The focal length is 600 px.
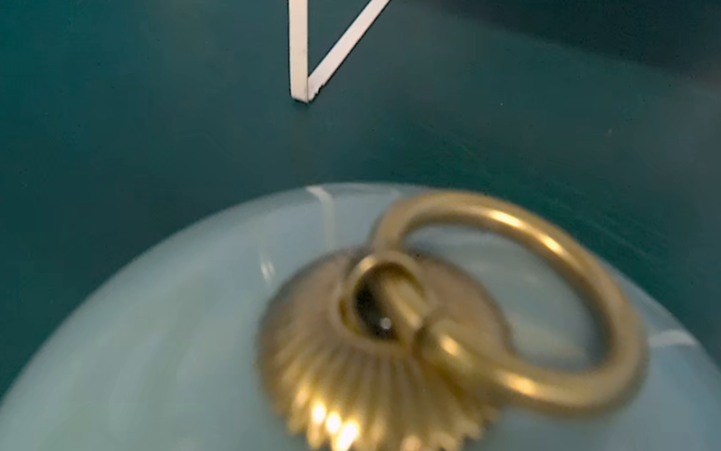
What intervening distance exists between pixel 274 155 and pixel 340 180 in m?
0.047

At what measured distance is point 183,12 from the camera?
485mm

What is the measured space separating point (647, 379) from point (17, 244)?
32.9 centimetres

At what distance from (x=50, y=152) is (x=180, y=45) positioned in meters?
0.133

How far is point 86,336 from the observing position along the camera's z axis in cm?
8.0

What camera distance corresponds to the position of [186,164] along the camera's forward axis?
366 mm

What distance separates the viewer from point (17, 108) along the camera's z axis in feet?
1.284

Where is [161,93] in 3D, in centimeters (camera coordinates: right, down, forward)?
(-14.0, -8.8, 41.1)

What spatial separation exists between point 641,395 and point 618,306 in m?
0.012

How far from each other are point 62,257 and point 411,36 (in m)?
0.300

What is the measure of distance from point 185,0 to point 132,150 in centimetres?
18.7

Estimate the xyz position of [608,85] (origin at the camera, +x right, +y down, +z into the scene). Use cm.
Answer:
(18.3, -9.9, 44.1)

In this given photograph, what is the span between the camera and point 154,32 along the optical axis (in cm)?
46.1

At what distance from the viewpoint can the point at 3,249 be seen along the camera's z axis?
0.317m

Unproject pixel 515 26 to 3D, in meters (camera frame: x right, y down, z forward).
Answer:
(0.129, -0.157, 0.491)

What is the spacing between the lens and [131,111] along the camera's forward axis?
396 mm

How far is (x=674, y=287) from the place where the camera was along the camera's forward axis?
323 mm

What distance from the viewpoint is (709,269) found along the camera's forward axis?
0.331 meters

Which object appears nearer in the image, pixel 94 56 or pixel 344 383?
pixel 344 383
